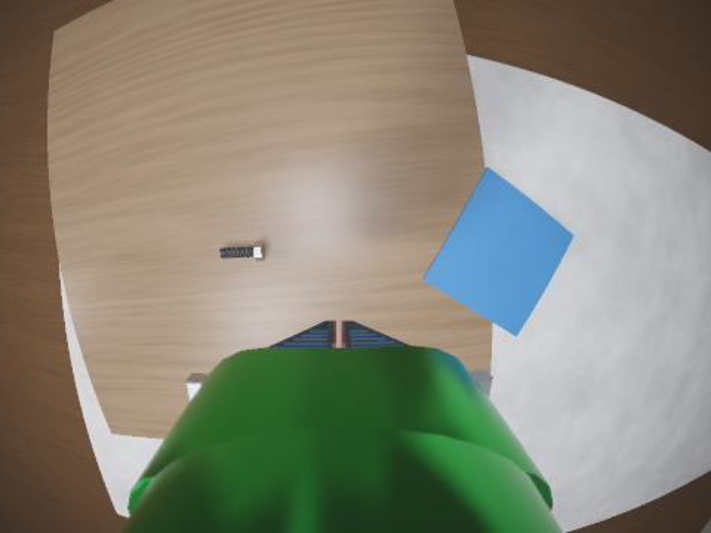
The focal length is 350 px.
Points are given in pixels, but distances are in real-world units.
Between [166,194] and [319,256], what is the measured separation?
0.403ft

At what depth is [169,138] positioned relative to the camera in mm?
220

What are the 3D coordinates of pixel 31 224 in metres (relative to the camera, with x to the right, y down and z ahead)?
(-1.236, -0.165, 0.924)

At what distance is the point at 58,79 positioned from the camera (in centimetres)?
20.1

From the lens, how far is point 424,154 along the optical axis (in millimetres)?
231

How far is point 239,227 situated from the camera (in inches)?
9.21

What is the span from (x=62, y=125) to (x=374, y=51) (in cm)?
26.8

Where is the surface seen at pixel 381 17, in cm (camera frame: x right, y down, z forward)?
(2.2, -18.3, 21.1)

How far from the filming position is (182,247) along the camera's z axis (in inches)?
9.23

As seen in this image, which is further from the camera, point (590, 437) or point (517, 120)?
point (590, 437)

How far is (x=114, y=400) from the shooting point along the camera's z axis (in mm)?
255

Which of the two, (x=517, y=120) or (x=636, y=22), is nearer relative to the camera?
(x=517, y=120)

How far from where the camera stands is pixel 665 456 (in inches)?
12.28

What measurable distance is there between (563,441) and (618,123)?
1.013 feet

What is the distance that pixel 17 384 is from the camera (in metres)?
1.037

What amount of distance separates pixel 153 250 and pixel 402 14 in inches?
10.20

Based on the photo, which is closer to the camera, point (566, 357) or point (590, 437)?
point (566, 357)
